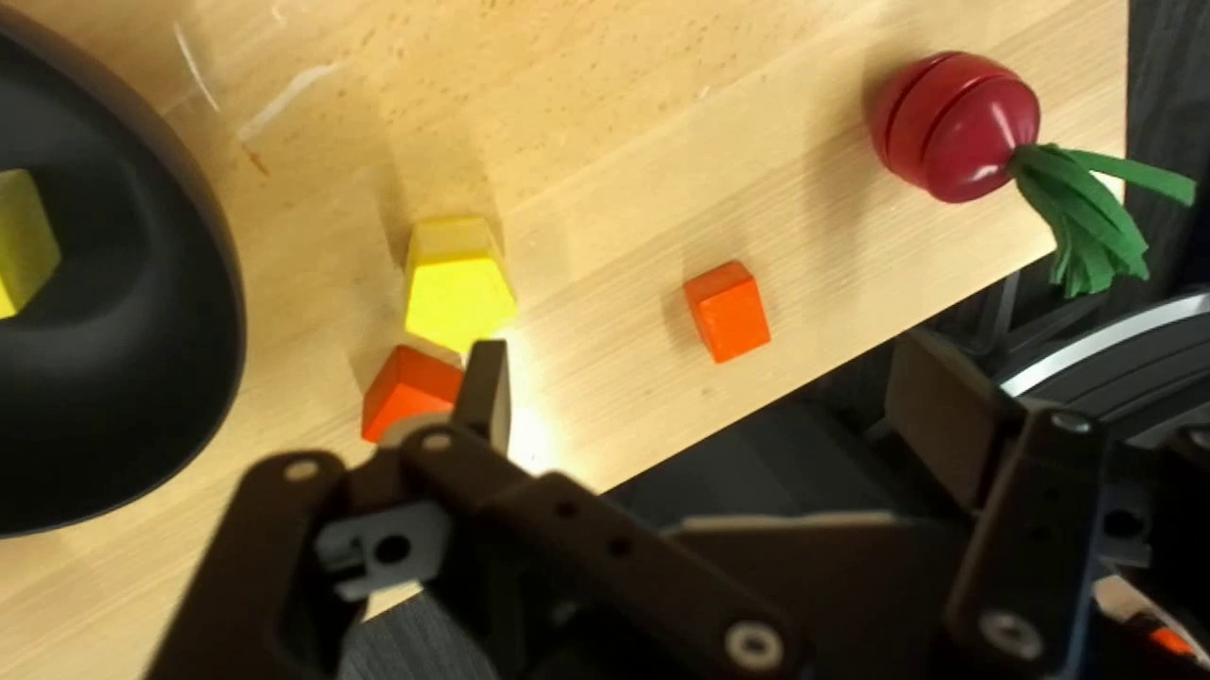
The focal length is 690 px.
(1) How wide is the orange block at 728,312 from the gripper's point of view?
(A) 1.2 inches
(B) 2.9 inches
(C) 1.9 inches
Solution: A
(2) how far between the beetroot at 956,128 and the orange block at 728,312
(A) 7.8 inches
(B) 4.5 inches
(C) 2.5 inches
Solution: B
(3) Tell me the distance between the camera and the beetroot.
(A) 10.0 inches
(B) 5.1 inches
(C) 38.0 inches
(D) 19.5 inches
Solution: A
(4) Need depth of the yellow hexagonal block at 458,288 from the camera.
(A) 10.2 inches
(B) 4.8 inches
Solution: A
(5) Give me the depth of the red block at 410,391.
(A) 11.4 inches
(B) 16.6 inches
Solution: A
